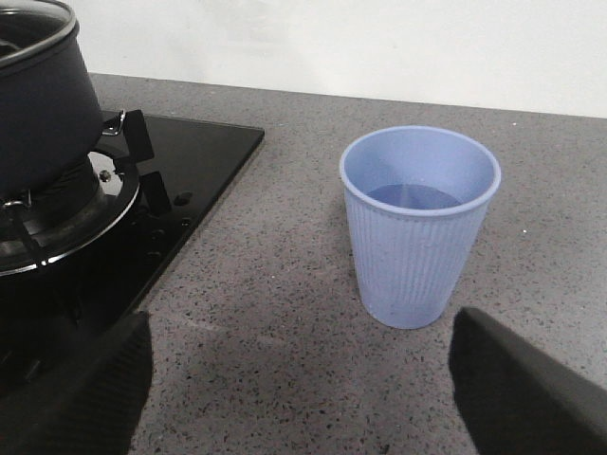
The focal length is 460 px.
A vertical partition drawn in the image halfway between the steel-rimmed lid and the light blue ribbed cup splits the picture in two. Which part holds the light blue ribbed cup: right or left? right
After a horizontal flip of this frame, like a selfie preview, where would the steel-rimmed lid appear: right or left? right
Consider two claims. First: the light blue ribbed cup is farther from the lens than the steel-rimmed lid. Second: the steel-rimmed lid is farther from the lens than the light blue ribbed cup. Which one is wrong, the second claim or the first claim? the first claim
Is the gripper's right side, from the camera's view, the side facing the light blue ribbed cup? yes
First claim: the steel-rimmed lid is nearer the camera than the light blue ribbed cup. Second claim: the light blue ribbed cup is nearer the camera than the steel-rimmed lid. Which is false, the first claim or the second claim? the first claim
